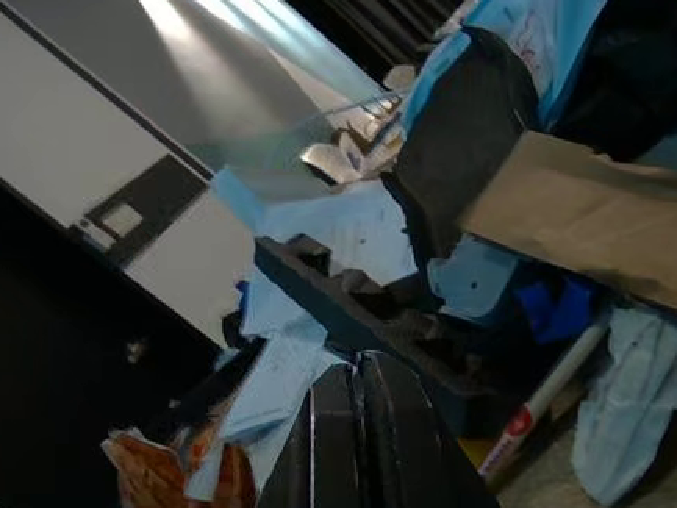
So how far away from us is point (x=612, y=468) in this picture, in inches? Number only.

6.8

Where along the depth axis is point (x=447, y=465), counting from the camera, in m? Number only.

0.074

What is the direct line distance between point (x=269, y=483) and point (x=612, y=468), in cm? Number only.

13.0

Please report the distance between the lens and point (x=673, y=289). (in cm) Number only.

17.4

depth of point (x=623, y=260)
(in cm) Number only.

19.0

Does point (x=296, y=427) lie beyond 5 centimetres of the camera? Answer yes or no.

Yes

